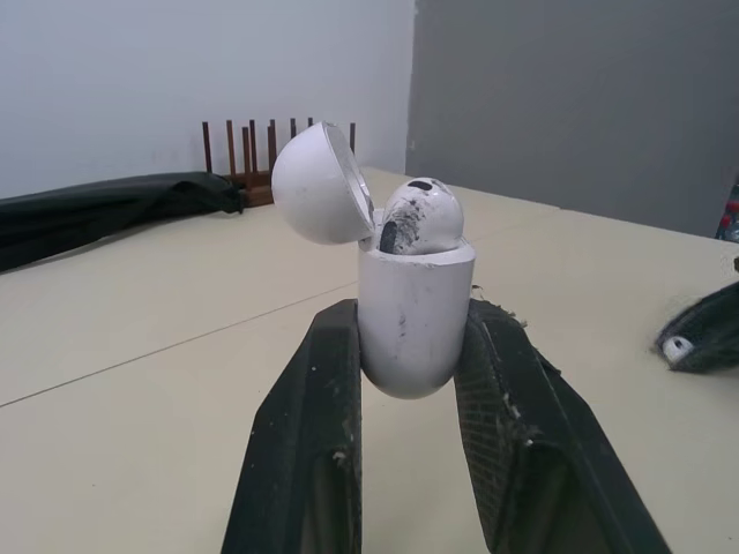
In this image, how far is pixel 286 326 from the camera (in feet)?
1.027

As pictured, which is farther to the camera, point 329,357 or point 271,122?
point 271,122

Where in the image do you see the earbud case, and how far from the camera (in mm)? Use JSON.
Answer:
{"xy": [416, 330], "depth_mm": 78}

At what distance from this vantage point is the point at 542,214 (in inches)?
25.94

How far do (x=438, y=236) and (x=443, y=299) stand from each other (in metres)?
0.011

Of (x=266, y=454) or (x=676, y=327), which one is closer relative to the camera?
(x=266, y=454)

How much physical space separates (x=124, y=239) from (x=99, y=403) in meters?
0.277

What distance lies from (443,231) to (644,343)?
289 millimetres

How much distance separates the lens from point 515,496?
63 millimetres

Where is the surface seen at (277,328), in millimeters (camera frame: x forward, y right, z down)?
(309, -64, 33)

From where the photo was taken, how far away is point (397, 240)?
7.7cm

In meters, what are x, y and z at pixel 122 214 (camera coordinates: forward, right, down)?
(0.473, -0.258, -0.067)

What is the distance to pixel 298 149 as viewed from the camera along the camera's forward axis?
7.5 centimetres

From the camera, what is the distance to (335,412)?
6.3 centimetres

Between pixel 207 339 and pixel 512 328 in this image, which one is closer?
pixel 512 328

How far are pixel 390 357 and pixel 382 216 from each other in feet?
0.080

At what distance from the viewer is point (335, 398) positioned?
6.4cm

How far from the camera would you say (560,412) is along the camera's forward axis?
0.208ft
